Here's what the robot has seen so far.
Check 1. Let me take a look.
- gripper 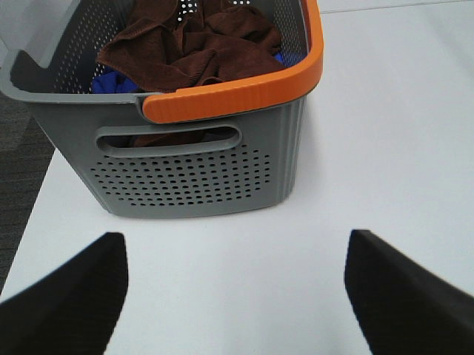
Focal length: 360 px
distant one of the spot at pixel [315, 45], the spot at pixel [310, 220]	The spot at pixel [310, 220].
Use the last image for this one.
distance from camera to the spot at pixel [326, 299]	35.1 centimeters.
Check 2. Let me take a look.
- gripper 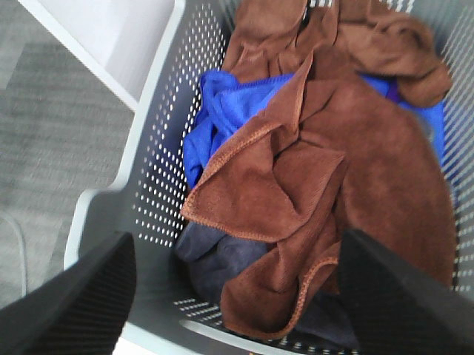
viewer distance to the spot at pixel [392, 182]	30.8 centimeters.
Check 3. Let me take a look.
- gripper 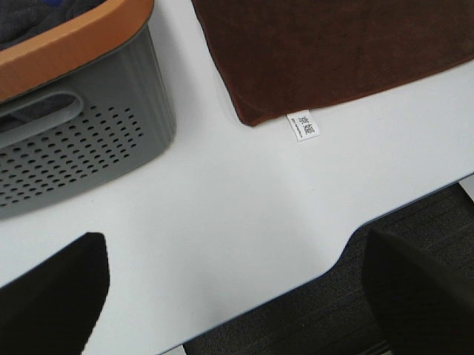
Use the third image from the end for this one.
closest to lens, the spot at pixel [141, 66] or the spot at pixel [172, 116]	The spot at pixel [172, 116].
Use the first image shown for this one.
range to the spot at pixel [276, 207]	42.1 centimeters.
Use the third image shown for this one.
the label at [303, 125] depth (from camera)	39.6 centimeters.
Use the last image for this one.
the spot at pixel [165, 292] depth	32.7 centimeters.
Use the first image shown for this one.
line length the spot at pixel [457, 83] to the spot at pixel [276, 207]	34.1 centimeters.
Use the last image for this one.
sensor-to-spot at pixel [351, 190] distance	36.4 centimeters.
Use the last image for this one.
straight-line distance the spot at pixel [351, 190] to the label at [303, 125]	8.6 centimeters.
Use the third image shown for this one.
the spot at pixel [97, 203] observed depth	36.6 centimeters.
